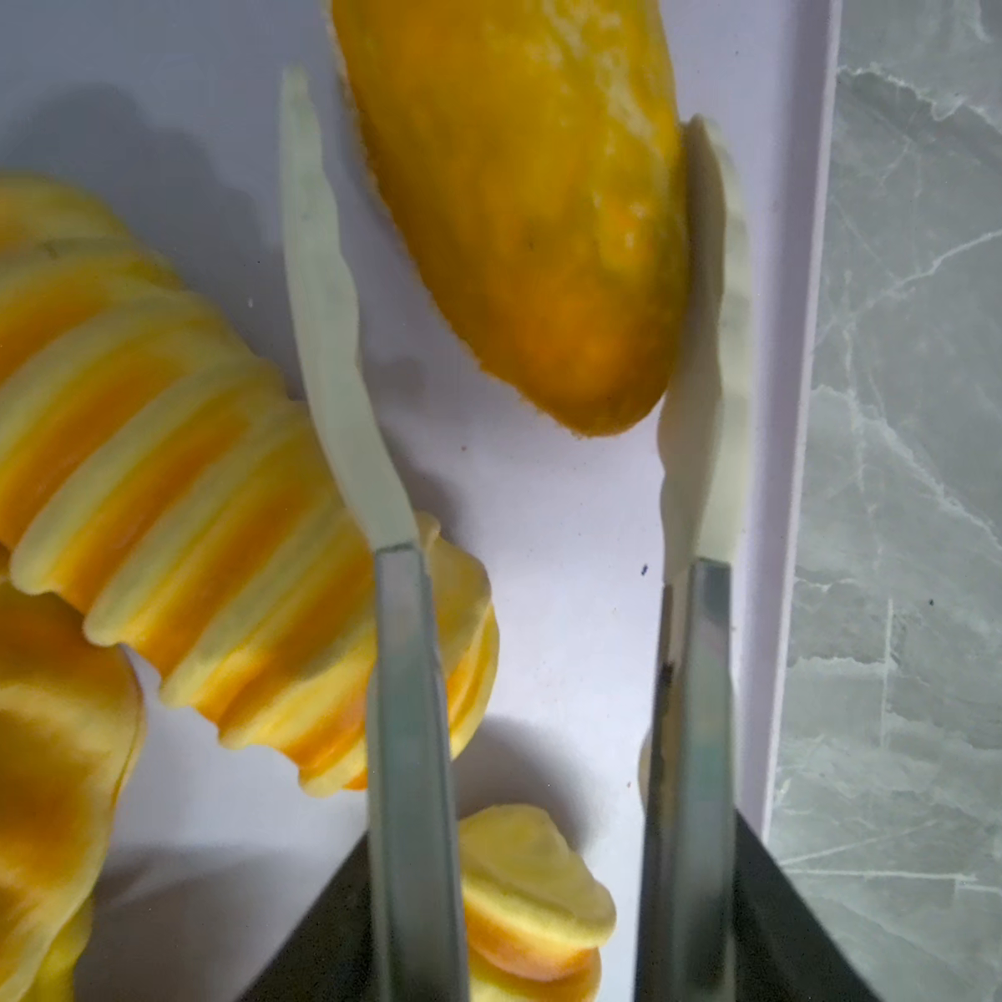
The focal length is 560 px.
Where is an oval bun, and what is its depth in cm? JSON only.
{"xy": [528, 227], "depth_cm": 9.3}
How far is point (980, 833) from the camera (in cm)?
20.8
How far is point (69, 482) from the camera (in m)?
0.100
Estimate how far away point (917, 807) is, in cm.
20.1
